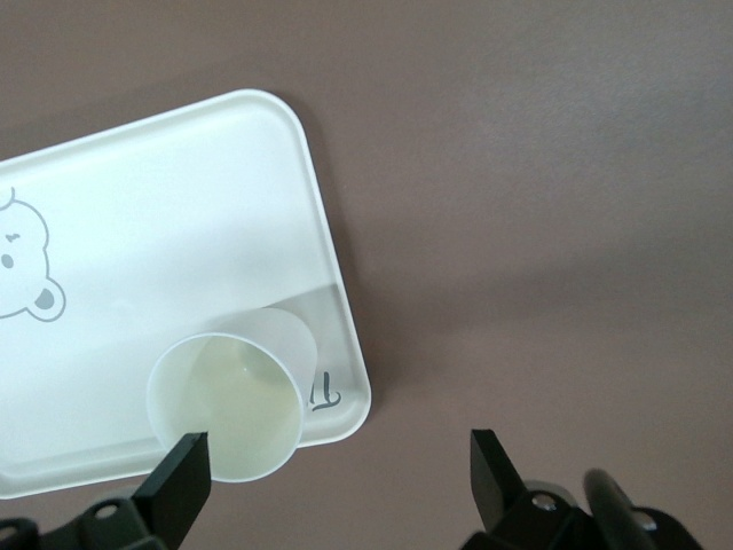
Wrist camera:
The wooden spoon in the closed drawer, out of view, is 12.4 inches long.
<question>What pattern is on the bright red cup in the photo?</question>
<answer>The cup isn't bright red; it is plain white with no visible pattern.</answer>
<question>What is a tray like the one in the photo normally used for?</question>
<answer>Carrying or serving food and drinks</answer>
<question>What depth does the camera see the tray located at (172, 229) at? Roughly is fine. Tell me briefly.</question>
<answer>Somewhere near 0.28 m.</answer>
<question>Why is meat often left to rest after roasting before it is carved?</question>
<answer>Resting helps the meat keep more of its juices when it is cut.</answer>
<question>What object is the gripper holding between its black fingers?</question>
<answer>The gripper is open and isn't holding anything.</answer>
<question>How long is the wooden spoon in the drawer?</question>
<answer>The wooden spoon is 12.4 inches long.</answer>
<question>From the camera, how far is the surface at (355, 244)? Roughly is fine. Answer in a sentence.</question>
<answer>It's roughly 0.27 m from the lens.</answer>
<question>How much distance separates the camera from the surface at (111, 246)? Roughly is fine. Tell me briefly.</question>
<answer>Estimated at 0.29 m.</answer>
